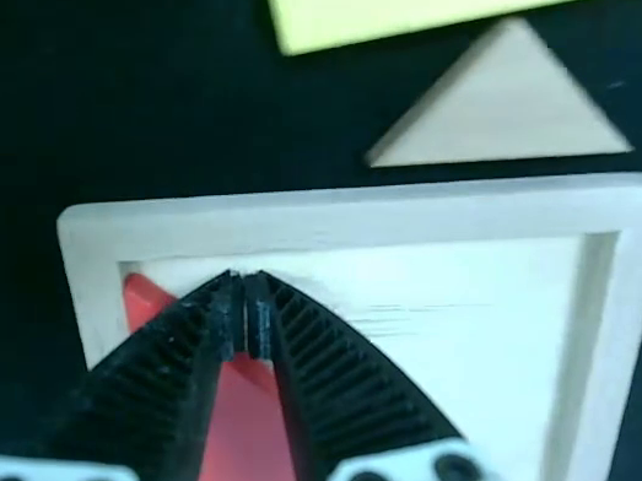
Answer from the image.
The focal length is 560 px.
The direct distance between the wooden tray at (390, 217) and the red triangle at (149, 296) works out to 5.5 centimeters.
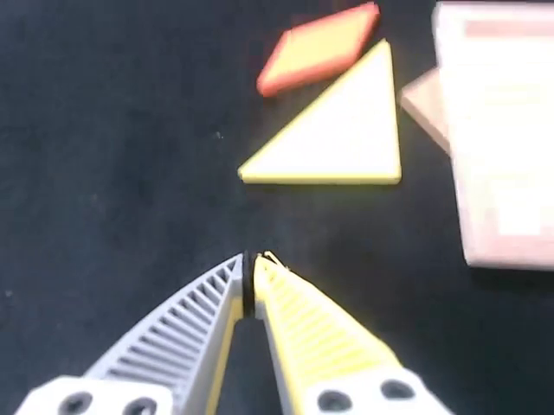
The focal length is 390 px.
The direct distance between the surface at (44, 322) and the black table at (105, 130) works out to 8.7 centimeters.
